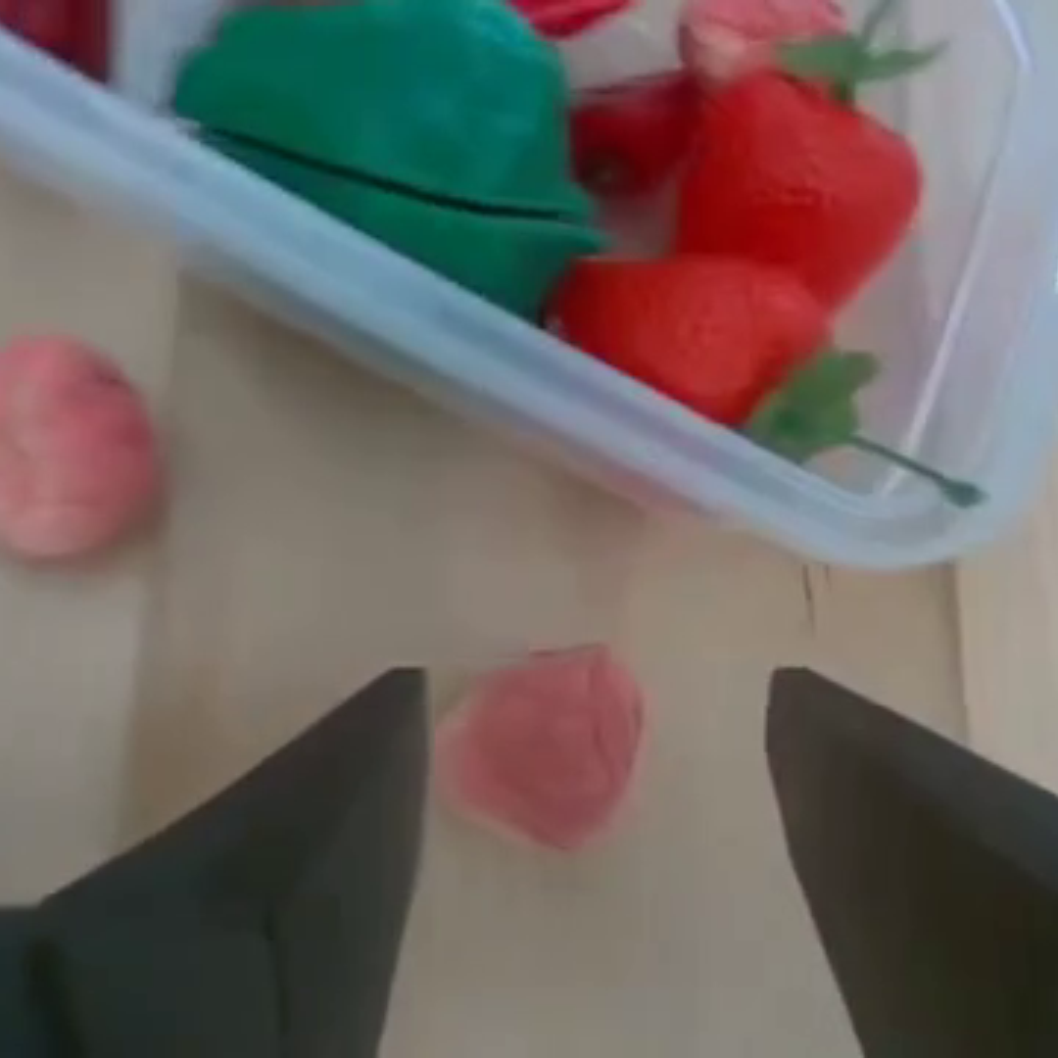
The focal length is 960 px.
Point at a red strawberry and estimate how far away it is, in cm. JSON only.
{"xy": [636, 116], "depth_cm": 15.2}
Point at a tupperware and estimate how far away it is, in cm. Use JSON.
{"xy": [1021, 113], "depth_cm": 20.2}
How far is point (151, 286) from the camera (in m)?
0.14
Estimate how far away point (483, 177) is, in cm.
12.0
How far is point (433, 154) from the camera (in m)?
0.12
